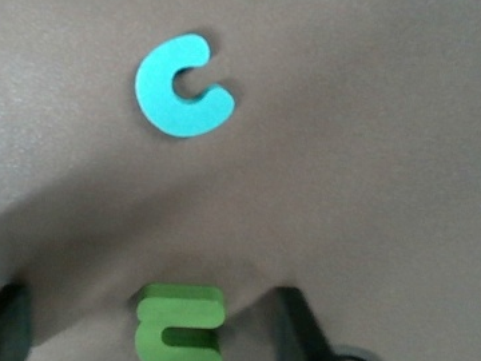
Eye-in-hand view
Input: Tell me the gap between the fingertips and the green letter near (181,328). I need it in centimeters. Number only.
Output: 1.8
